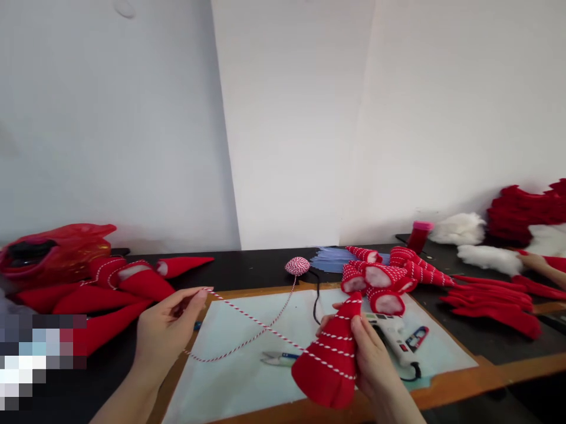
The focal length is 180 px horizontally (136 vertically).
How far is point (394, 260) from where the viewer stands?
607mm

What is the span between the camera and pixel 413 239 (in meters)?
0.734

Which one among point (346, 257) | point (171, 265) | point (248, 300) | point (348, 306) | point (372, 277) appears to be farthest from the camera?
point (346, 257)

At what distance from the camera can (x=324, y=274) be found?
0.607m

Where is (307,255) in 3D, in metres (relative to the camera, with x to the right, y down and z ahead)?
(0.102, 0.230, 0.731)

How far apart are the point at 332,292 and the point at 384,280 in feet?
0.537

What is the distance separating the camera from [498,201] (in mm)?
866

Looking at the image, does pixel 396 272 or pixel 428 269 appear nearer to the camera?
pixel 396 272

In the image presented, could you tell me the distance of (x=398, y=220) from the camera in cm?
99.1

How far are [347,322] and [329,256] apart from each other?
0.456 meters

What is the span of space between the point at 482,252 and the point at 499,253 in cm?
5.1

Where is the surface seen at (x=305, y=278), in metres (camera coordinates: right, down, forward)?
(0.075, 0.292, 0.602)

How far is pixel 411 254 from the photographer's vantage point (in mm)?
604

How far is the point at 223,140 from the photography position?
2.051ft

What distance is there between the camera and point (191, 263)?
26.51 inches

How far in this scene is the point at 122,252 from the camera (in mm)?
890

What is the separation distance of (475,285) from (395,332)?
1.212ft

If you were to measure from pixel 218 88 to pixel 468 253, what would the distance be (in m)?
1.147

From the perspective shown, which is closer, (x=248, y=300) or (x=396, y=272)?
(x=396, y=272)

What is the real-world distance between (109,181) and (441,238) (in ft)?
4.629

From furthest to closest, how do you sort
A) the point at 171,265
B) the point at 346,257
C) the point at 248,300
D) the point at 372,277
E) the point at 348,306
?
1. the point at 346,257
2. the point at 171,265
3. the point at 248,300
4. the point at 372,277
5. the point at 348,306

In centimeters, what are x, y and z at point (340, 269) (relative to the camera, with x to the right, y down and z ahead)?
(20.4, 26.7, 62.1)
